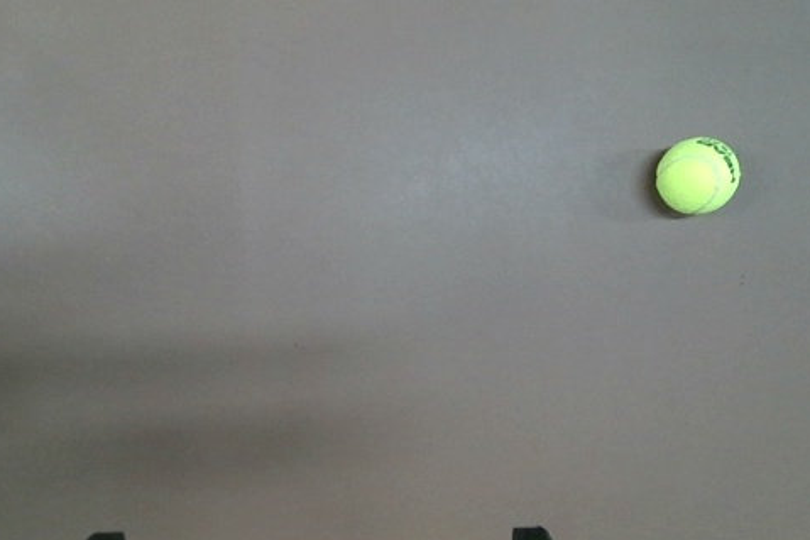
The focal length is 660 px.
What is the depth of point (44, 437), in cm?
64.7
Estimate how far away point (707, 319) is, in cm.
62.3
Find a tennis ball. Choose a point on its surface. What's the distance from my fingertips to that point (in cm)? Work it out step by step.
Where the fingertips would meet: pixel (320, 539), depth ≈ 16.4 cm
Tennis ball: pixel (700, 166), depth ≈ 55.4 cm
Ahead = object depth - fingertip depth = 55.4 - 16.4 = 39.0 cm
Right of the fingertips ≈ 29.8 cm
Down from the fingertips ≈ -17.4 cm
Total distance = √(ahead² + right² + down²) = √(39.0² + 29.8² + (-17.4)²) = 52.1 cm
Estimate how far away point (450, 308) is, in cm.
62.7
